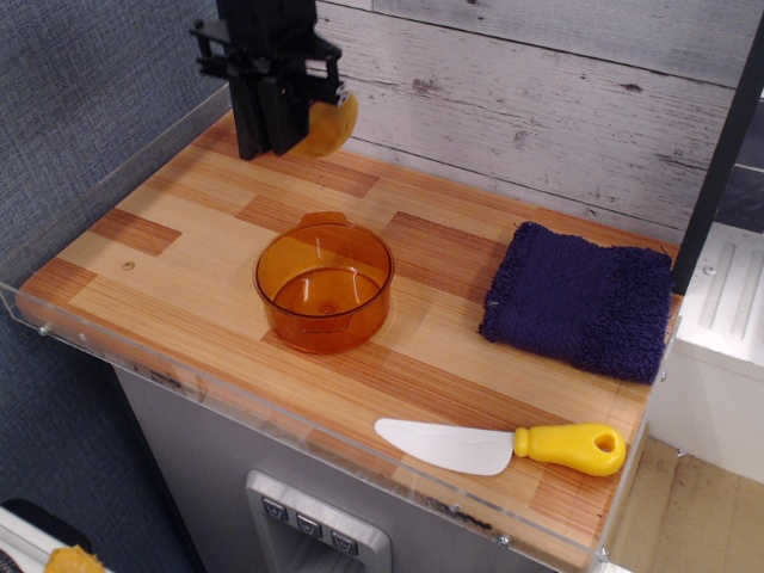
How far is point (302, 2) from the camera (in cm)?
39.8
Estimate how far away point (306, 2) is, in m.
0.400
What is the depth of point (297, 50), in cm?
38.1
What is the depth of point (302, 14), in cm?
40.0
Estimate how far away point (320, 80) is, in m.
0.392
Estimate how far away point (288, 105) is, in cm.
40.4
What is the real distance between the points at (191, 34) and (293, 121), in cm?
7.5
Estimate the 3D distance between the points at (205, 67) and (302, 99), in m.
0.062
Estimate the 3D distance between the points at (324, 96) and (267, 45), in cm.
3.9
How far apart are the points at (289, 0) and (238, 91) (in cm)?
5.8
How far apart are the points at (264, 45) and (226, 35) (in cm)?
3.5
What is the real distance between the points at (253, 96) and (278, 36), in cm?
4.1
